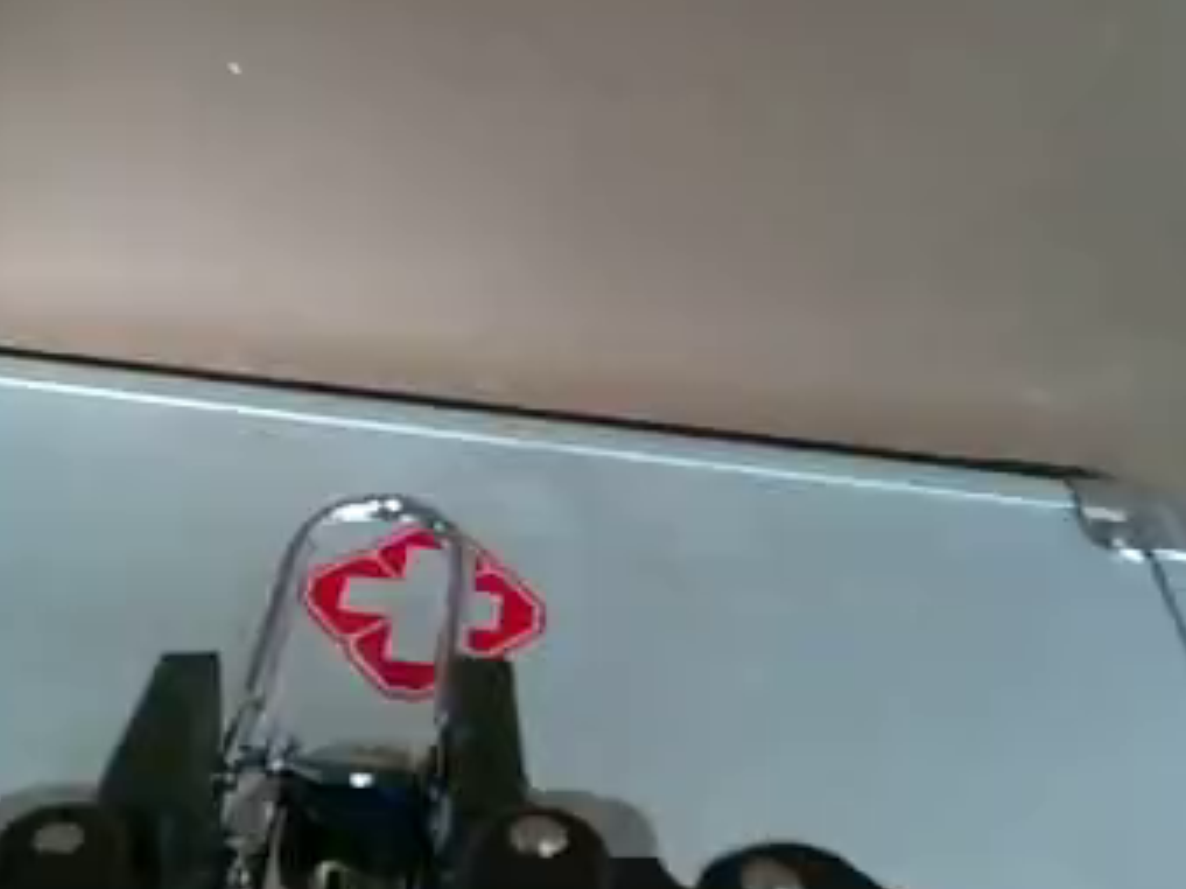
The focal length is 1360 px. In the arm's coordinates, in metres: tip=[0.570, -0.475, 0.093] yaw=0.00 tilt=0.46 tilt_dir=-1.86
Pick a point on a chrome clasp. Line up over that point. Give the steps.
Chrome clasp: at (334, 806)
Going straight down, the gripper lands at: (340, 729)
Error right in the image: about 0.002 m
Error up in the image: about 0.002 m
Image right, in the arm's axes = (cos(yaw), sin(yaw)) = (cos(0.00), sin(0.00)) = (1.000, 0.000)
Image up, in the arm's axes = (-sin(yaw), cos(yaw)) = (0.000, 1.000)
Move = error right * image right + error up * image up = 0.002 * (1.000, 0.000) + 0.002 * (0.000, 1.000) = (0.002, 0.002) m
New position = tip + move = (0.570, -0.475) + (0.002, 0.002) = (0.572, -0.473) m
Length of the move = sqrt(0.002^2 + 0.002^2) = 0.003 m
Lined up before moving (within 0.02 m)? 0.003 < 0.02, so yes
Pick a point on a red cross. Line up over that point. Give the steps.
Red cross: at (428, 617)
Going straight down, the gripper lands at: (340, 729)
Error right in the image: about 0.006 m
Error up in the image: about -0.016 m, after correcting for the viewing angle (in raw pixels, the point is above the landing spot)
Image right, in the arm's axes = (cos(yaw), sin(yaw)) = (cos(0.00), sin(0.00)) = (1.000, 0.000)
Image up, in the arm's axes = (-sin(yaw), cos(yaw)) = (0.000, 1.000)
Move = error right * image right + error up * image up = 0.006 * (1.000, 0.000) + (-0.016) * (0.000, 1.000) = (0.006, -0.016) m
New position = tip + move = (0.570, -0.475) + (0.006, -0.016) = (0.576, -0.491) m
Length of the move = sqrt(0.006^2 + (-0.016)^2) = 0.017 m
Lined up before moving (within 0.02 m)? 0.017 < 0.02, so yes
